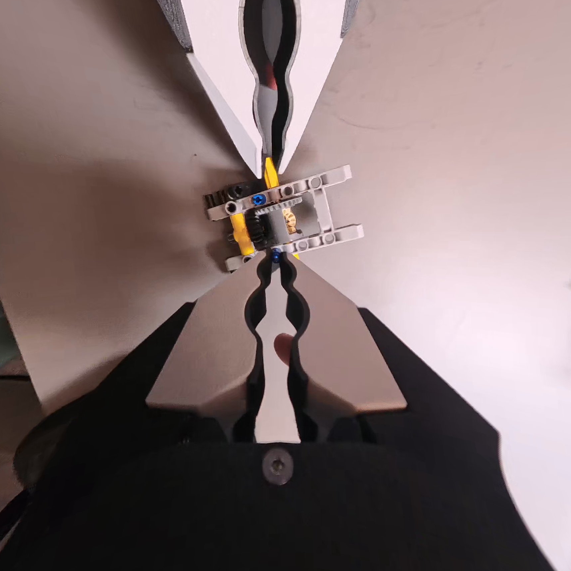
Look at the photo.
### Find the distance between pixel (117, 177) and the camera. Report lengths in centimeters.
About 16.8 cm from the camera.

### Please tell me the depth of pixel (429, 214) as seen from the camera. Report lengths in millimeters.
It's 173 mm away.

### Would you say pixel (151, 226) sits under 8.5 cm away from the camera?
no

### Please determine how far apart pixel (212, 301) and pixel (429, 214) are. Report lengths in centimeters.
I'd say 15.0 cm.

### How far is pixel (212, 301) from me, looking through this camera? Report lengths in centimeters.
The camera is 9.6 cm from pixel (212, 301).

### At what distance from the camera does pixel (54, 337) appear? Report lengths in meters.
I'd estimate 0.198 m.

